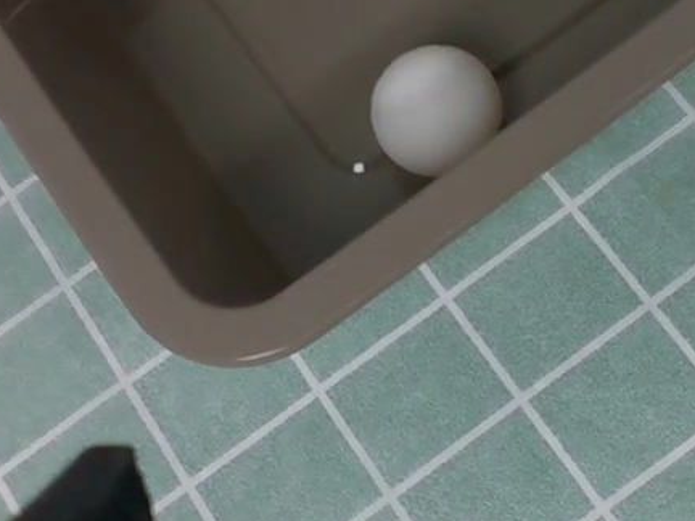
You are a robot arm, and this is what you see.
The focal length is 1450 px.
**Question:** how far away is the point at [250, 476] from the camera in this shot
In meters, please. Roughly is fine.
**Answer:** 0.44

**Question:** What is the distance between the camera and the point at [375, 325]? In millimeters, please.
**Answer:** 442

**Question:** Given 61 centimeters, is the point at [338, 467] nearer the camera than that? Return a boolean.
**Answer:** true

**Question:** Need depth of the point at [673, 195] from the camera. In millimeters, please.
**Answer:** 436

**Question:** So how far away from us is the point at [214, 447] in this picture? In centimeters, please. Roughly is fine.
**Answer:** 44

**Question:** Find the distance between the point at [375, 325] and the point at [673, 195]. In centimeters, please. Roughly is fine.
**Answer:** 10

